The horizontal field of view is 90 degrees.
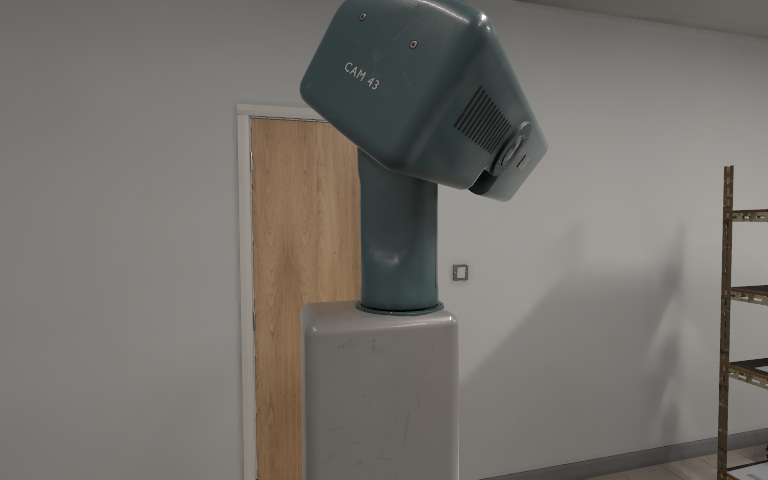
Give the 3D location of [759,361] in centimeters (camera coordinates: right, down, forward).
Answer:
(174.6, 56.5, 179.0)

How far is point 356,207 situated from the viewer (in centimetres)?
190.3

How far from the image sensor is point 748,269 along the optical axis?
254.2 cm

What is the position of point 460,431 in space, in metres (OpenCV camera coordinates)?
(0.412, 1.032, 2.075)

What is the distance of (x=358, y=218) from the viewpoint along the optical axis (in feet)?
6.26

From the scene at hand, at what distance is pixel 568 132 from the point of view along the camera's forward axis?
2.18 metres

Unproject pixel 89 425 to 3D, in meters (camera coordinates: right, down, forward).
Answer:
(-1.264, 0.796, 1.652)

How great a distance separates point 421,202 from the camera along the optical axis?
274mm

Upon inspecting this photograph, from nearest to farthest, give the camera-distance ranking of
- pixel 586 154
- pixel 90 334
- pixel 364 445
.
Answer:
pixel 364 445 < pixel 90 334 < pixel 586 154

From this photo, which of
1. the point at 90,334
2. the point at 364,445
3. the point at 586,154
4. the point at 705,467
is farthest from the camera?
the point at 705,467

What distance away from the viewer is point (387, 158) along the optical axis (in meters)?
0.16

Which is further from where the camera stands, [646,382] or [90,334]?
[646,382]

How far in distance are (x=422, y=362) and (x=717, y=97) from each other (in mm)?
3163

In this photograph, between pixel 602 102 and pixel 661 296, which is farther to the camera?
pixel 661 296

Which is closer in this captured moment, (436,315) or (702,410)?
(436,315)

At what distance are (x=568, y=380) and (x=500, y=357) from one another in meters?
0.47

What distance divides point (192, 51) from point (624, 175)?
2388 mm

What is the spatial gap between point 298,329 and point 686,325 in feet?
7.85

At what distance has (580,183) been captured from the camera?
2209 mm

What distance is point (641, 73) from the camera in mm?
2288

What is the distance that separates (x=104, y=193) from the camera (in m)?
1.64

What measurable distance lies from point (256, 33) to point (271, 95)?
0.929ft

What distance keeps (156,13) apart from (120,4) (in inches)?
5.44
